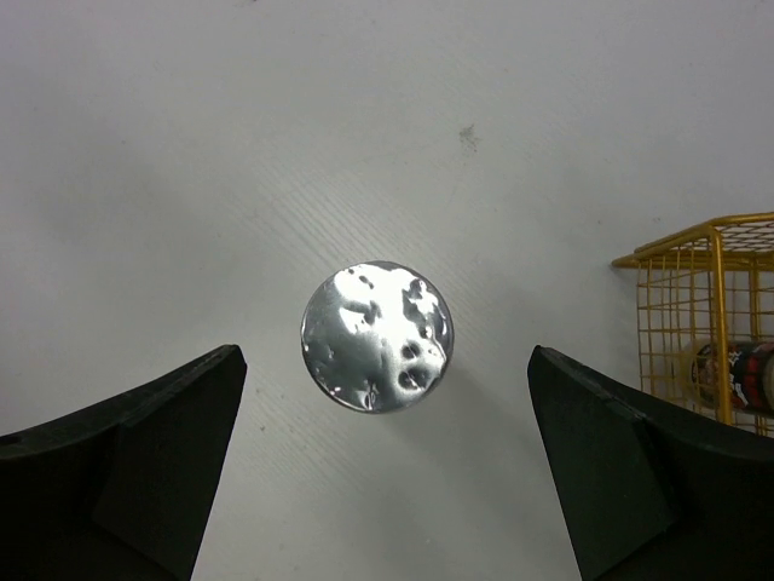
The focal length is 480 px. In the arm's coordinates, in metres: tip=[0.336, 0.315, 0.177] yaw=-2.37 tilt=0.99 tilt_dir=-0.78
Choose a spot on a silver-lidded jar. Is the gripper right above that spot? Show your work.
Silver-lidded jar: at (377, 329)
Going straight down, the gripper lands at: (385, 354)
Offset right in the picture ~ -0.002 m
Offset up in the picture ~ 0.009 m
Picture right, in the arm's axes = (cos(yaw), sin(yaw)) = (cos(-2.37), sin(-2.37)) = (-0.717, -0.697)
Picture up, in the arm's axes = (-sin(yaw), cos(yaw)) = (0.697, -0.717)
Move = offset right * picture right + offset up * picture up = -0.002 * (-0.717, -0.697) + 0.009 * (0.697, -0.717) = (0.008, -0.005) m
Goal = tip + move = (0.336, 0.315) + (0.008, -0.005) = (0.344, 0.310) m
Length of the move = sqrt(0.008**2 + (-0.005)**2) = 0.009 m
Lined up (within 0.02 m)? 0.009 < 0.02, so yes
